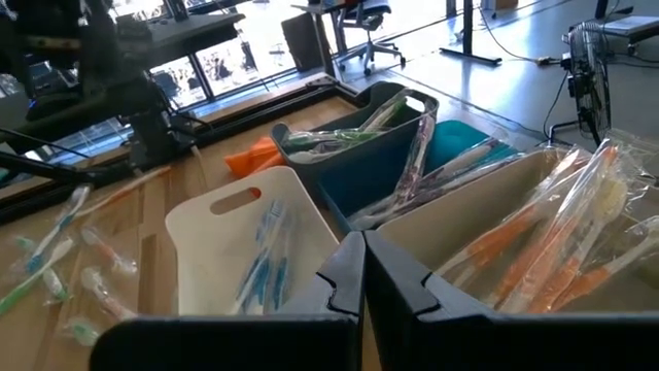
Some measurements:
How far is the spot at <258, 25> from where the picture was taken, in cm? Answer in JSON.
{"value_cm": 343.4}

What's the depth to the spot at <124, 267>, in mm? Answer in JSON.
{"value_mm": 401}

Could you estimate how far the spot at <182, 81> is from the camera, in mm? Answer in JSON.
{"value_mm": 3410}

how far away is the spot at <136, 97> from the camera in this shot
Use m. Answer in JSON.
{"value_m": 0.551}

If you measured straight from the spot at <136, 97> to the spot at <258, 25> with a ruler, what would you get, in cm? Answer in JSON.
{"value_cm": 328.5}

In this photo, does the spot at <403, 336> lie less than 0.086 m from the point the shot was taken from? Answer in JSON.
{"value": true}

